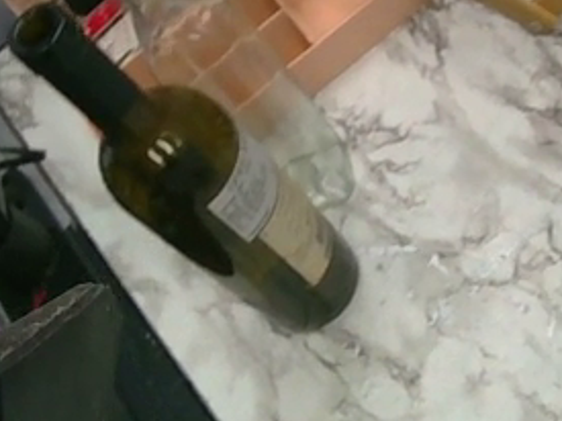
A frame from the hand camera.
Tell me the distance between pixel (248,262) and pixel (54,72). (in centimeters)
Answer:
Somewhere around 16.5 cm.
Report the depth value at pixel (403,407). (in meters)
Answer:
The depth is 0.547 m.
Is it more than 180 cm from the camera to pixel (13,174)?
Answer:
no
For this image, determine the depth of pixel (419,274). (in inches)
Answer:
Roughly 22.9 in from the viewpoint.
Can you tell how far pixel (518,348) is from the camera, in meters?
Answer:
It's roughly 0.531 m from the lens.
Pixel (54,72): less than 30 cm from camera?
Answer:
no
